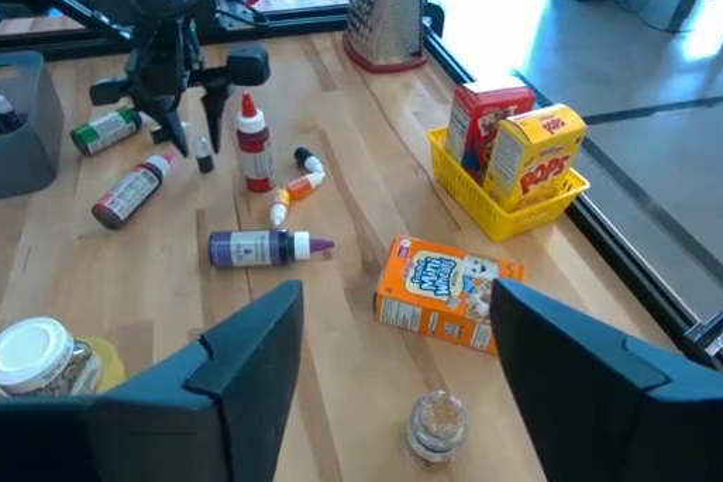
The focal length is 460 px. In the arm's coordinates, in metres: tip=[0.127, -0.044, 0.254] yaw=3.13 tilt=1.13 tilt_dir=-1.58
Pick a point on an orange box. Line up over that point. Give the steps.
Orange box: pixel (433, 293)
Spot straight below the gripper: below the picture
Error right in the picture ~ 0.046 m
Error up in the picture ~ 0.167 m
Picture right, in the arm's axes = (cos(yaw), sin(yaw)) = (cos(3.13), sin(3.13)) = (-1.000, 0.012)
Picture up, in the arm's axes = (-sin(yaw), cos(yaw)) = (-0.012, -1.000)
Move = error right * picture right + error up * picture up = 0.046 * (-1.000, 0.012) + 0.167 * (-0.012, -1.000) = (-0.048, -0.166) m
New position = tip + move = (0.127, -0.044) + (-0.048, -0.166) = (0.079, -0.210) m
Distance to move = sqrt((-0.048)**2 + (-0.166)**2) = 0.173 m
Lined up already (within 0.02 m)? 0.173 >= 0.02, so no
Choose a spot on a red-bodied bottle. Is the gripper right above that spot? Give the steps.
Red-bodied bottle: pixel (255, 157)
Spot straight below the gripper: below the picture
Error right in the picture ~ -0.131 m
Error up in the picture ~ 0.334 m
Picture right, in the arm's axes = (cos(yaw), sin(yaw)) = (cos(3.13), sin(3.13)) = (-1.000, 0.012)
Picture up, in the arm's axes = (-sin(yaw), cos(yaw)) = (-0.012, -1.000)
Move = error right * picture right + error up * picture up = -0.131 * (-1.000, 0.012) + 0.334 * (-0.012, -1.000) = (0.127, -0.336) m
New position = tip + move = (0.127, -0.044) + (0.127, -0.336) = (0.254, -0.380) m
Distance to move = sqrt(0.127**2 + (-0.336)**2) = 0.359 m
Lined up (within 0.02 m)? 0.359 >= 0.02, so no
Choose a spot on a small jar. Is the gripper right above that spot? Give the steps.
Small jar: pixel (38, 362)
Spot straight below the gripper: below the picture
Error right in the picture ~ -0.205 m
Error up in the picture ~ 0.064 m
Picture right, in the arm's axes = (cos(yaw), sin(yaw)) = (cos(3.13), sin(3.13)) = (-1.000, 0.012)
Picture up, in the arm's axes = (-sin(yaw), cos(yaw)) = (-0.012, -1.000)
Move = error right * picture right + error up * picture up = -0.205 * (-1.000, 0.012) + 0.064 * (-0.012, -1.000) = (0.204, -0.066) m
New position = tip + move = (0.127, -0.044) + (0.204, -0.066) = (0.331, -0.110) m
Distance to move = sqrt(0.204**2 + (-0.066)**2) = 0.214 m
Lined up (within 0.02 m)? 0.214 >= 0.02, so no
